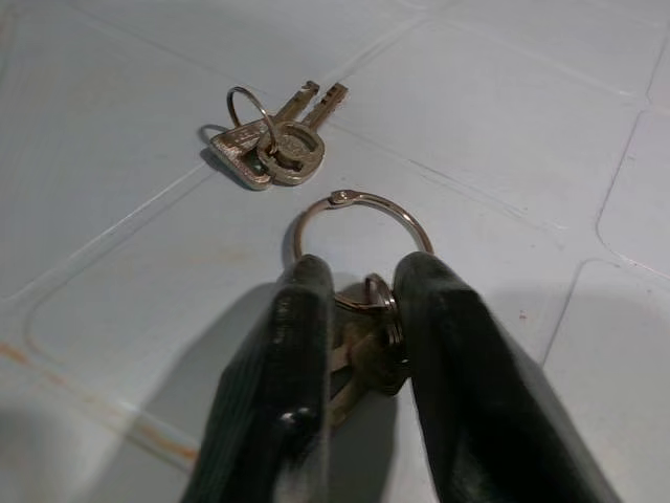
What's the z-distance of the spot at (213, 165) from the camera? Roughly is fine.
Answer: It's 5 inches away.
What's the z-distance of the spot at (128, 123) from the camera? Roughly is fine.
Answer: Its depth is about 5 inches.
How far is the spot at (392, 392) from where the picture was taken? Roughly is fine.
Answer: I'd estimate 4 inches.
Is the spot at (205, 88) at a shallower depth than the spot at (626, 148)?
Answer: yes
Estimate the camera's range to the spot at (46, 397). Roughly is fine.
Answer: The depth is 4 inches.
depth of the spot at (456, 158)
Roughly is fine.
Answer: Roughly 6 inches from the viewpoint.
